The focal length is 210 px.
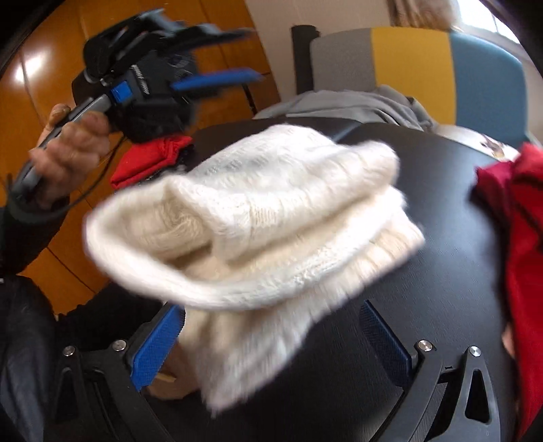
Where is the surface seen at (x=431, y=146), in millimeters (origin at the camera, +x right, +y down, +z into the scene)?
(289, -161, 271)

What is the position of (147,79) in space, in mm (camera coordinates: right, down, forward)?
(-122, -153, 133)

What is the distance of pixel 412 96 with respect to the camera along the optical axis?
0.613 m

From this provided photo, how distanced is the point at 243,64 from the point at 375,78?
0.909m

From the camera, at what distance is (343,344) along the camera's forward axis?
0.433 ft

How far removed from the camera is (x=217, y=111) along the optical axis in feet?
3.630

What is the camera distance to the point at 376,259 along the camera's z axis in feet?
0.540

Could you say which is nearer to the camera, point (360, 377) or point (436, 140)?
point (360, 377)

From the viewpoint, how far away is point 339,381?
0.372 feet

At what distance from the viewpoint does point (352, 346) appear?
129mm

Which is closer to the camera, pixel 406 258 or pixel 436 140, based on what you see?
pixel 406 258

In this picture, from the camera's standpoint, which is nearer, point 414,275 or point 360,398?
point 360,398

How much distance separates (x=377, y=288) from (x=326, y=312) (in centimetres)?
4.8

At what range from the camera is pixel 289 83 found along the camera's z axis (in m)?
1.297

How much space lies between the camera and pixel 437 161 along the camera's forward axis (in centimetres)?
23.8

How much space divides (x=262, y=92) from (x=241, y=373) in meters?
1.611

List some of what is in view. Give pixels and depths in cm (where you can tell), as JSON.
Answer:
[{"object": "cream knitted sweater", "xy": [265, 217]}, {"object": "black table", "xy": [441, 272], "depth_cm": 13.9}, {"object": "folded red cloth", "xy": [149, 159], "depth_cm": 54.3}, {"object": "grey garment", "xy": [356, 101], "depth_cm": 66.4}]

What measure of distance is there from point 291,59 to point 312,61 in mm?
381
